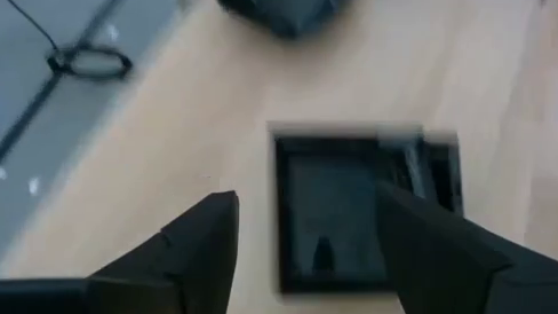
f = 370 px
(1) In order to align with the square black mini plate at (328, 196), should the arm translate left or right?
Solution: right
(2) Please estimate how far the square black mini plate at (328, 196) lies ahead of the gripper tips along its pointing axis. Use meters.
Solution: 0.037
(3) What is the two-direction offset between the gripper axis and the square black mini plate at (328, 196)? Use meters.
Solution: right 0.014, down 0.022
